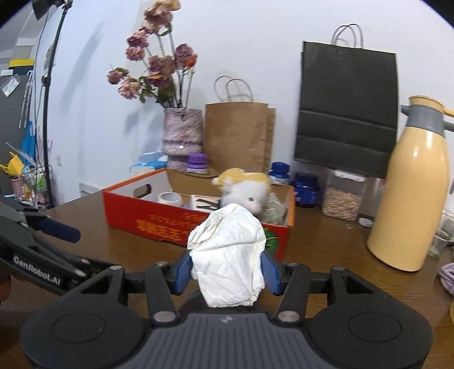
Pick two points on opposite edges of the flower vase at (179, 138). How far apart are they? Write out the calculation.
Real size ≈ 12.4 cm
Opposite edges: (162, 138), (202, 140)
Size in the image = √((202 − 162)² + (140 − 138)²) = 40 px
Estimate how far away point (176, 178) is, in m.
0.54
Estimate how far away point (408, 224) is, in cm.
25.5
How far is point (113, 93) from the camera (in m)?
0.81
